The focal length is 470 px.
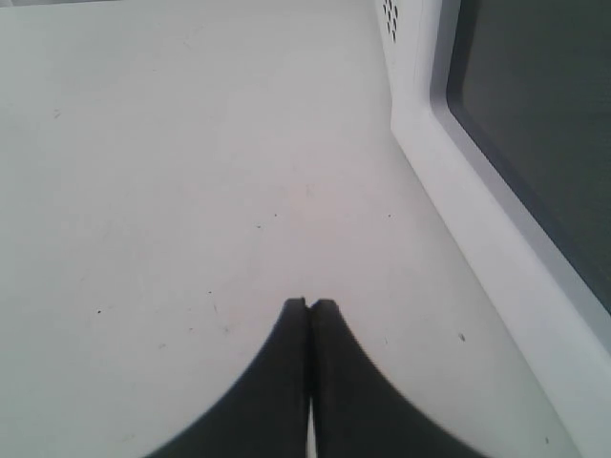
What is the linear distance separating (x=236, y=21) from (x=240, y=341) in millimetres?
459

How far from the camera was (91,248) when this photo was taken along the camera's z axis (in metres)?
0.323

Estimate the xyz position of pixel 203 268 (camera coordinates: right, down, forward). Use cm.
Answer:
(-6.5, 3.9, 30.4)

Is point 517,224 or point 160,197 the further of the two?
point 160,197

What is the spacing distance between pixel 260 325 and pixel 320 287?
0.143 feet

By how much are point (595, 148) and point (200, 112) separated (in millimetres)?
346

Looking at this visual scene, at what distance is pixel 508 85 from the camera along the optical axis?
228 mm

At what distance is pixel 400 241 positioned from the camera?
0.313 m

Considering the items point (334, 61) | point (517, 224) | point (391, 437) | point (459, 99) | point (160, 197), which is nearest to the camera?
point (391, 437)

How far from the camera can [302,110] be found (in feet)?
1.442

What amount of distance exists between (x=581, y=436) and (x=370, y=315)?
0.368 ft

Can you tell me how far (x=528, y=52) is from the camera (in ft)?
0.684

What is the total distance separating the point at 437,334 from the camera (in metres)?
0.261

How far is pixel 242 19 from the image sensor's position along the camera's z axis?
1.966 feet

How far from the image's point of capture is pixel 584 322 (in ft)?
0.598

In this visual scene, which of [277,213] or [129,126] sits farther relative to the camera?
[129,126]

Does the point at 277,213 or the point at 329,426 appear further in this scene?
the point at 277,213

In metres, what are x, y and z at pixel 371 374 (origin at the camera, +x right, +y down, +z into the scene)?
(0.012, 0.029, 0.082)

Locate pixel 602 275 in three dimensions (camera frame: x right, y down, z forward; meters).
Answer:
(0.117, 0.026, 0.186)

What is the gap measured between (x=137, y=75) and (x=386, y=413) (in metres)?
0.505

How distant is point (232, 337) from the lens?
0.266 m

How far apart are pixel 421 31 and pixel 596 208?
6.30 inches

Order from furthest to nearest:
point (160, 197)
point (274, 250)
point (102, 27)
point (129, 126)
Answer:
point (102, 27) > point (129, 126) > point (160, 197) > point (274, 250)
